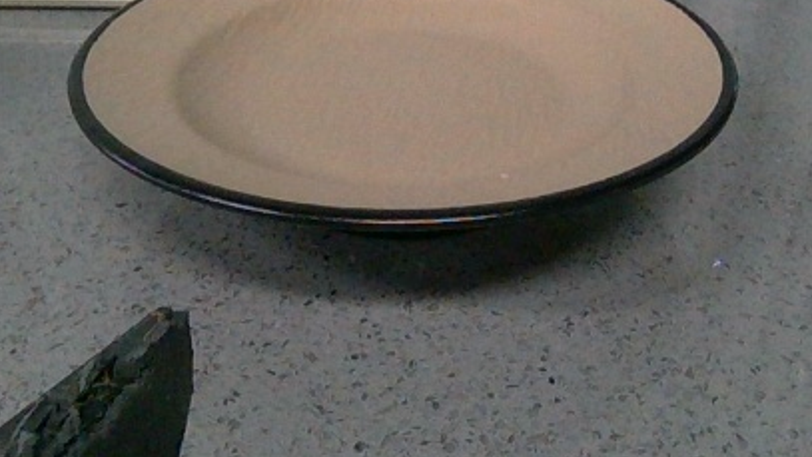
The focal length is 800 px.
Could you estimate how far the plate at <366, 84> is from the fingertips of the gripper? (Unit: cm) A rough figure will do. 23
